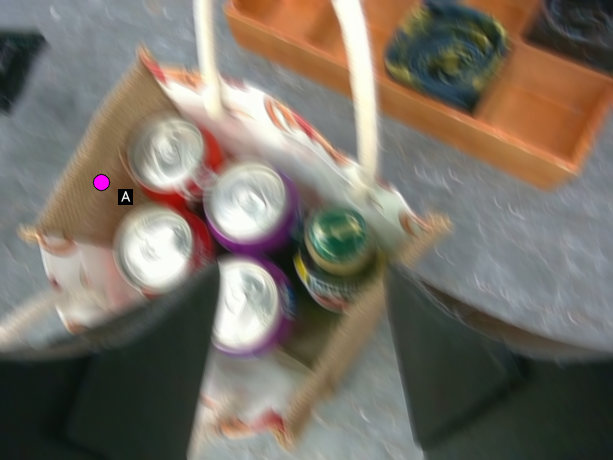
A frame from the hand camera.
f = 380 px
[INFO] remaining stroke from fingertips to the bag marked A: 9.7cm
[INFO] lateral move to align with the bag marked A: 13.2cm to the left
